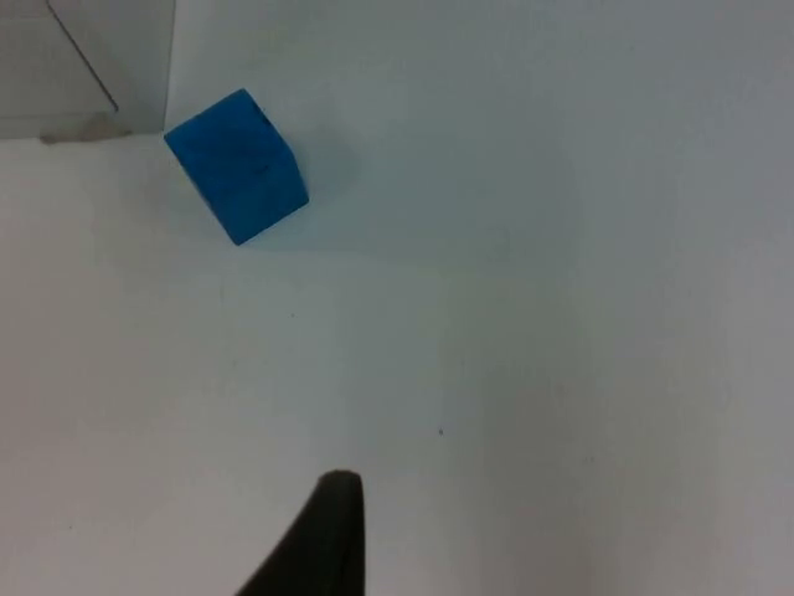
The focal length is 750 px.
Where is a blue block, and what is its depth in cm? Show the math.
Location: (230, 149)
Edges: (205, 111), (278, 220)
Apparent size = sqrt((278 - 205)**2 + (220 - 111)**2) = 131 px
Physical size ~ 6.8 cm
Depth = focal length * physical size / apparent size = 750 * 6.8 / 131 = 38.9 cm
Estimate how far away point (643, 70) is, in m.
0.449
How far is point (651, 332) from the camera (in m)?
0.392
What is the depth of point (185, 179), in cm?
43.7
